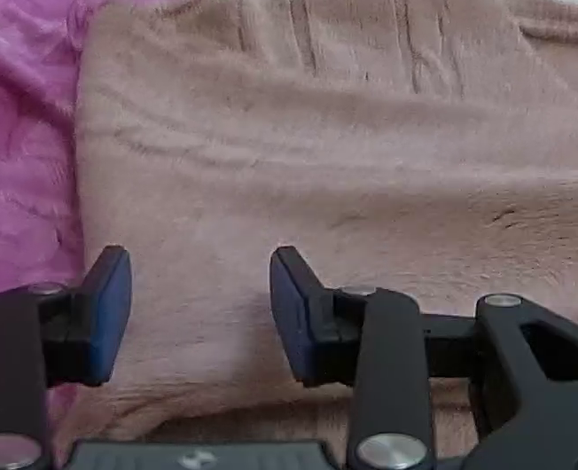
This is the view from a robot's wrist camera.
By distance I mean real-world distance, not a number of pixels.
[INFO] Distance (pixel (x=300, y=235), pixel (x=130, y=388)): 0.075m
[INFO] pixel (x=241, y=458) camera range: 0.065m
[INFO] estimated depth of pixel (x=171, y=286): 0.186m
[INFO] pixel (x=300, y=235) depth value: 0.208m
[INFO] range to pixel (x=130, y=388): 0.159m
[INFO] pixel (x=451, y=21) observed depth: 0.286m
